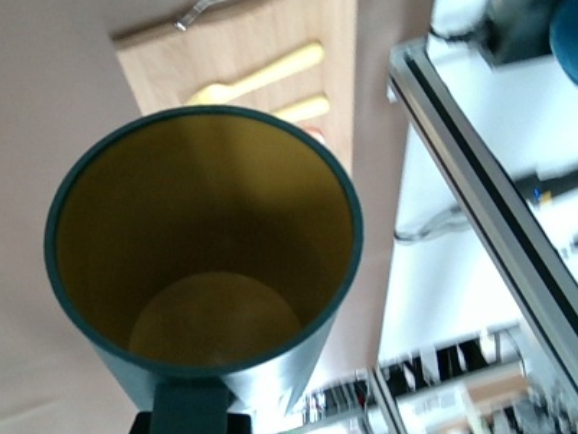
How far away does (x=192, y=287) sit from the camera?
0.20 metres

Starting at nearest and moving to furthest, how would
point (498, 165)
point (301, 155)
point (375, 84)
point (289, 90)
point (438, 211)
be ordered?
point (301, 155) → point (498, 165) → point (289, 90) → point (375, 84) → point (438, 211)

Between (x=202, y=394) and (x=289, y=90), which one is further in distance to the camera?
(x=289, y=90)

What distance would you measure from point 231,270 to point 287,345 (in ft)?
0.27

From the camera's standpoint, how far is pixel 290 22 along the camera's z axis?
1.850 ft

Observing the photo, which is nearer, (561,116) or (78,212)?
(78,212)

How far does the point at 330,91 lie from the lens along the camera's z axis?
660mm

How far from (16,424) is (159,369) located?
133.0cm

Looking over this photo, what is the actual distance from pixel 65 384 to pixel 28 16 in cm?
85.9

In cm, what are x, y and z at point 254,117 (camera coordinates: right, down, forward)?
(-1.0, -2.6, 15.0)

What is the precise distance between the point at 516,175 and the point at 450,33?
415 millimetres

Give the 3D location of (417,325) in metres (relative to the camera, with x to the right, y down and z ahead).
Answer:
(0.333, 0.286, 1.495)

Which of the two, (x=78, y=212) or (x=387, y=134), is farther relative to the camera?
(x=387, y=134)

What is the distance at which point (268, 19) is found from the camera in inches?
21.72

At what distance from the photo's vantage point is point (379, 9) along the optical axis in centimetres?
61.1

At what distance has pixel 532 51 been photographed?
0.67 m

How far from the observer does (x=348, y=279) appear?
0.13m

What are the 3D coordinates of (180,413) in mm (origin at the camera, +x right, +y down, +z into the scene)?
(-24, 44, 121)

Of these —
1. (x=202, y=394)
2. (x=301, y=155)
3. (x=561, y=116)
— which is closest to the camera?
(x=202, y=394)

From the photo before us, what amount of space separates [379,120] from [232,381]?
2.190ft

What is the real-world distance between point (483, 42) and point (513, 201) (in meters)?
0.22

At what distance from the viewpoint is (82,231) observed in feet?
0.48

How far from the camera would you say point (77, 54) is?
526mm
